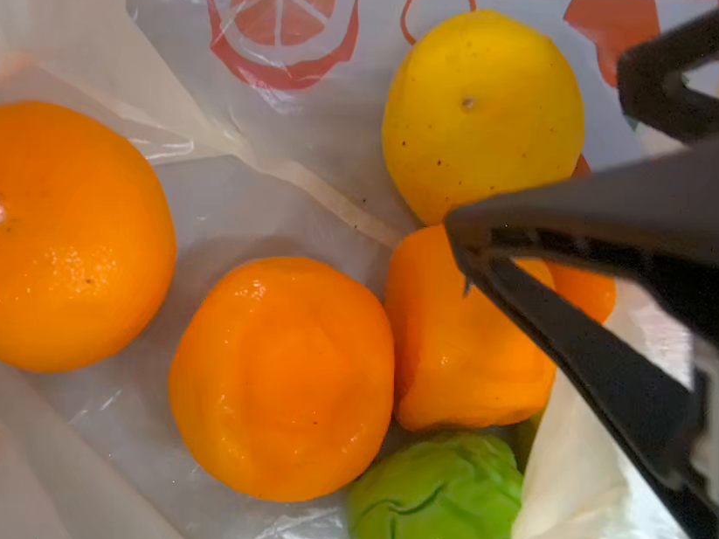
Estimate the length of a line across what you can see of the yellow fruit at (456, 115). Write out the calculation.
True size ≈ 6.9 cm
Edges: (383, 141), (574, 75)
Apparent size = √((574 − 383)² + (141 − 75)²) = 202 px
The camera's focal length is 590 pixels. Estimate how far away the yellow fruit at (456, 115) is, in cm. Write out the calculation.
Distance from the camera = focal length × true size / apparent size = 590 × 6.9 / 202 = 20.2 cm
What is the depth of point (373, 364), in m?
0.187
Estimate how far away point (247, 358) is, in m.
0.179
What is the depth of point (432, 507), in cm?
18.2
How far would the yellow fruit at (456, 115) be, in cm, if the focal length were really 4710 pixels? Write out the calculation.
Distance from the camera = focal length × true size / apparent size = 4710 × 6.9 / 202 = 160.9 cm
